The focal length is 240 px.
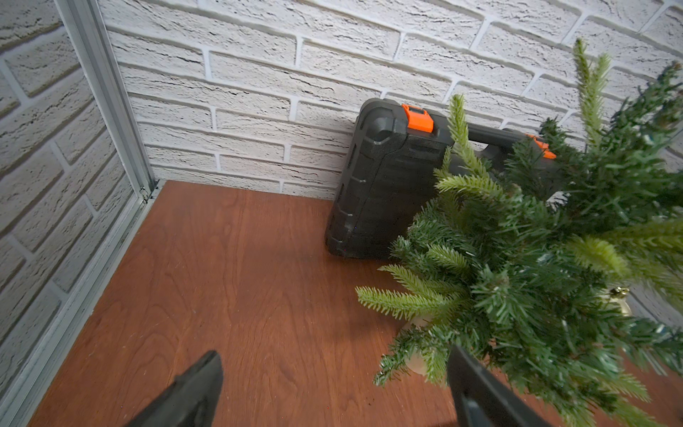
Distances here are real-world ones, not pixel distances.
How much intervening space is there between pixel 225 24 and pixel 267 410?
20.36 inches

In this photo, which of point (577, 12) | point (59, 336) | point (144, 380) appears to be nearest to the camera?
point (144, 380)

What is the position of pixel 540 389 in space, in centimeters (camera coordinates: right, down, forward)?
(14.4, 11.2, 16.8)

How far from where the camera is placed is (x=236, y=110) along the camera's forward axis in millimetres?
452

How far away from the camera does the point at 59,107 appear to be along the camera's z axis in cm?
31.4

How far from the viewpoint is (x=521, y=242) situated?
0.204 meters

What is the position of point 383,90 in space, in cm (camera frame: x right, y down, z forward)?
(9.0, -23.3, 45.9)

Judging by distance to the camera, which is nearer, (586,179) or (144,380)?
(586,179)

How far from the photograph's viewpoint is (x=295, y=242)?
48.9 centimetres

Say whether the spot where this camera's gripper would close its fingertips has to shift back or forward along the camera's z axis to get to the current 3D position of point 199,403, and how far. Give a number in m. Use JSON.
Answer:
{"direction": "back", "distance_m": 0.017}

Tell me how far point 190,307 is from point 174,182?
0.287 meters

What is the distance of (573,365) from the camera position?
0.174 metres

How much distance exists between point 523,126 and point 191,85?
0.705m

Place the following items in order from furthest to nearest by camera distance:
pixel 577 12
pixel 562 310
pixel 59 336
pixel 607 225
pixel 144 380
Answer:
pixel 577 12, pixel 59 336, pixel 144 380, pixel 562 310, pixel 607 225

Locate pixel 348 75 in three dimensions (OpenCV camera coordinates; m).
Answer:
(0.021, -0.245, 0.433)

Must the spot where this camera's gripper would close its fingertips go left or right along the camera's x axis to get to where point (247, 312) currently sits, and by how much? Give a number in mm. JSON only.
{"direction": "left", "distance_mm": 141}

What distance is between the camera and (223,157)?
0.514 m

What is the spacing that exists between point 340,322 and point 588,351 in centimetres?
30.2

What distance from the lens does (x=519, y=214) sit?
179 mm

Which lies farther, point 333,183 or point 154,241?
point 333,183

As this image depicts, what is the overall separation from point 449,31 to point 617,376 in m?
0.473

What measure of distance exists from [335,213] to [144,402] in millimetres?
342

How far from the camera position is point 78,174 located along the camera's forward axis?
358 millimetres

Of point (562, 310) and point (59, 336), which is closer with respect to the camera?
point (562, 310)

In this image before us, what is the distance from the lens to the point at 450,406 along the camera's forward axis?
0.360 meters

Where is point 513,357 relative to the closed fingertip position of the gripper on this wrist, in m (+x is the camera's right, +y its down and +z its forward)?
(0.142, 0.052, 0.097)

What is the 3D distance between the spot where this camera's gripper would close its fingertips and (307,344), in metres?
0.307
